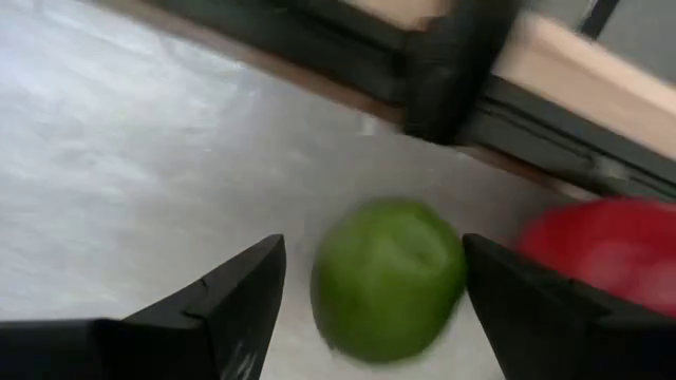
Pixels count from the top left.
Which lies at the greater depth: the surface at <512, 269> or the surface at <32, 299>? Answer: The surface at <32, 299>.
What is the depth value of the surface at <136, 93>? Answer: 10.2 cm.
Along the viewing direction, how far away is the surface at <571, 117>? Answer: 10.2 cm.
What's the distance from my viewpoint to the surface at <169, 232>? Answer: 11.7 cm.
